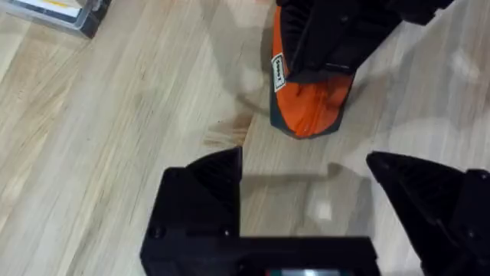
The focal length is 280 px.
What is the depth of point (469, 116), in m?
0.319
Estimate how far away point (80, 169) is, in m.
0.328
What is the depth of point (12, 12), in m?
0.371
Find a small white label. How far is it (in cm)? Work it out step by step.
Position in the image: (278, 64)
Opposite edges: (277, 55), (280, 88)
Size in pixels = sqrt((280 - 277)^2 + (88 - 55)^2) = 33 px
Actual size: about 3.7 cm
Distance from the camera = focal length * actual size / size in pixels = 280 * 3.7 / 33 = 31.4 cm
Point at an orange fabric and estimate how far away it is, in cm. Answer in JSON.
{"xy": [310, 102], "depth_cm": 26.3}
